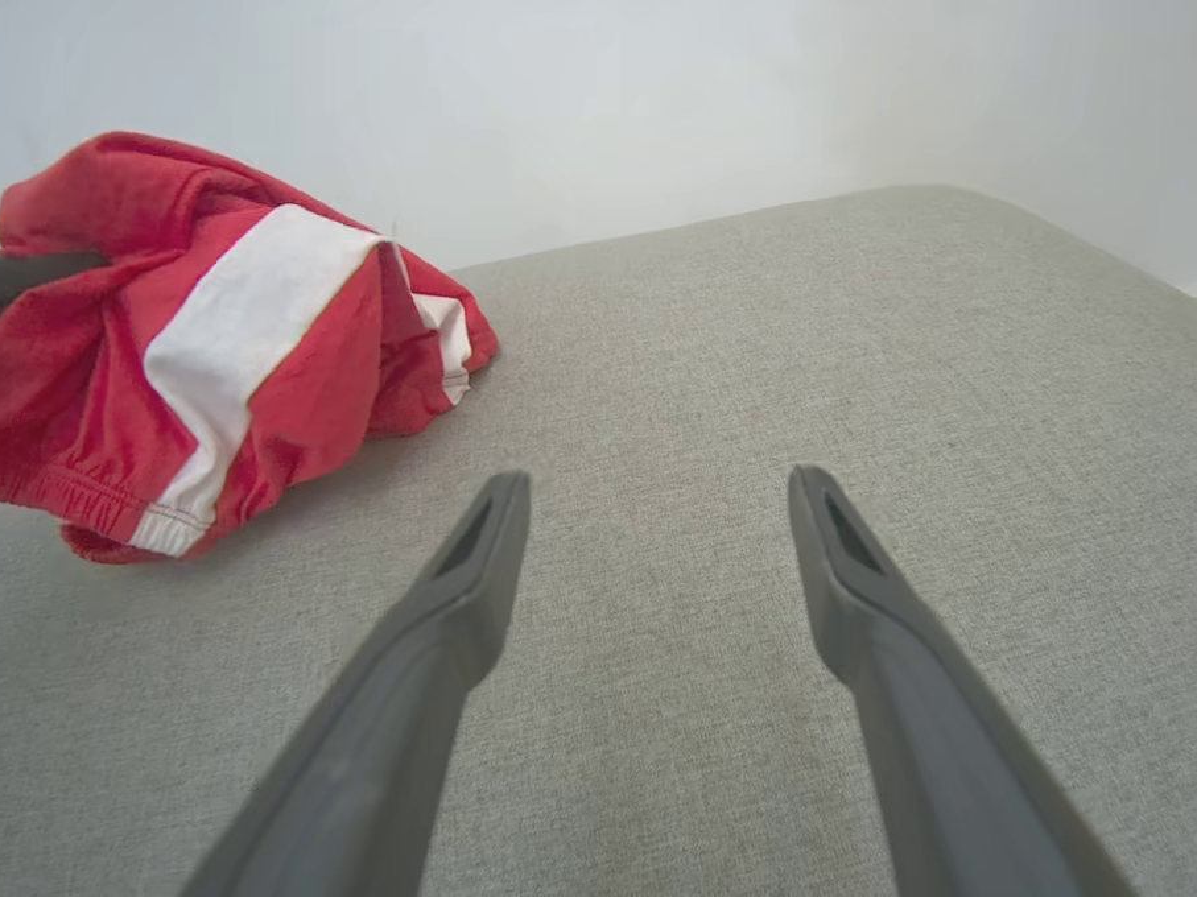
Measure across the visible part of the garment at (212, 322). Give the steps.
Real size ≈ 15.8 cm
Endpoints: (85, 557), (287, 186)
Size in the image = √((287 − 85)² + (557 − 186)²) = 422 px
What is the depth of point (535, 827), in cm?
17.9
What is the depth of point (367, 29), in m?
0.514
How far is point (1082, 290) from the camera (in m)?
0.344
